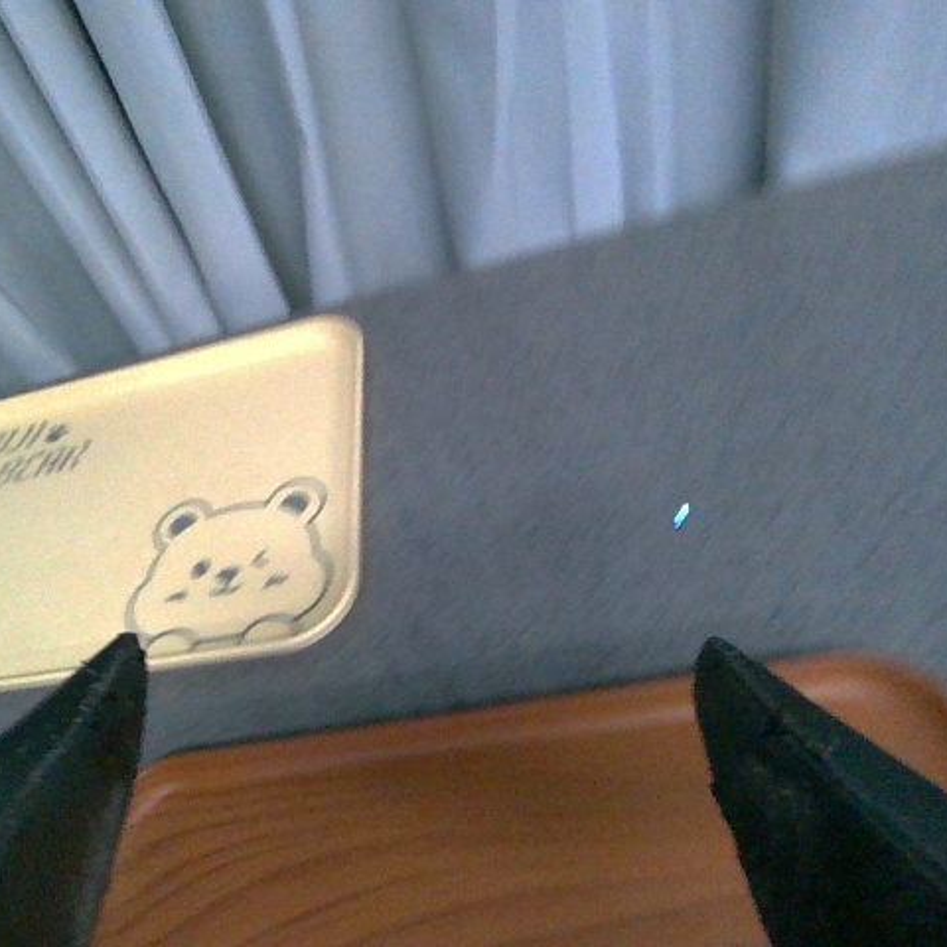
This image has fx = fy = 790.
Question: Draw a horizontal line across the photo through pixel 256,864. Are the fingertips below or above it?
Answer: Above.

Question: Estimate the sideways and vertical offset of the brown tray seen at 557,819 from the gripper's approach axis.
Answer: Right by 6.6 cm / down by 18.5 cm.

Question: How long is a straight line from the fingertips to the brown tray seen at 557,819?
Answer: 22.7 cm.

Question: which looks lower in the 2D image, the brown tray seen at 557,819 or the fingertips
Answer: The brown tray seen at 557,819.

